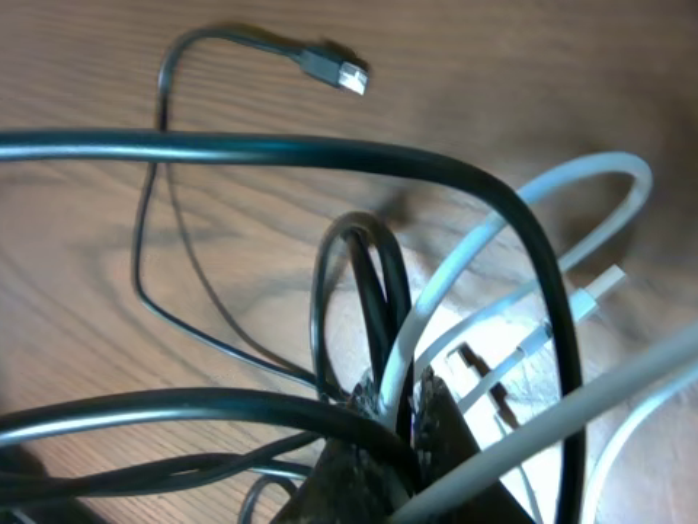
Prompt: camera to the point at (115, 386) distance pls
[meters] Roughly is fine. Return JSON.
Response: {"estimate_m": 0.26}

Prompt: At what distance from the camera does the point at (490, 290) appear (meters)? Roughly is fine. Return JSON.
Response: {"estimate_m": 0.15}

Prompt: Determine whether the point at (599, 200) is positioned farther from the camera than the point at (448, 459). Return JSON.
Response: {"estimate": true}

Prompt: Is the point at (351, 313) nearer the camera than the point at (82, 221), or is it the reverse? Return JSON.
Response: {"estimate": "point at (351, 313)"}

Prompt: What depth would a depth sensor at the camera report for the point at (636, 336) (meters)? Roughly is fine. Return JSON.
Response: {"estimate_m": 0.13}

